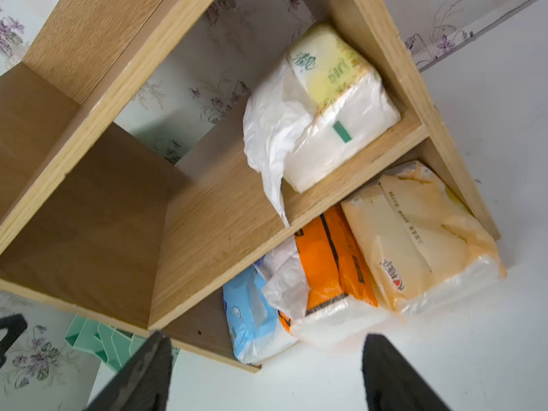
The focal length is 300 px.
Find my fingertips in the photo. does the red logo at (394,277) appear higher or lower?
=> In the photo, the red logo at (394,277) appears higher than the fingertips.
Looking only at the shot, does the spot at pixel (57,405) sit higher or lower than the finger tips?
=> In the shot, the spot at pixel (57,405) appears lower than the finger tips.
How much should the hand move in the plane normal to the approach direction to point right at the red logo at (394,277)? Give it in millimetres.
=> It's 120 millimetres to the right and 106 millimetres down.
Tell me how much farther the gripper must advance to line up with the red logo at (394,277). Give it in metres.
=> Around 0.143 metres forward.
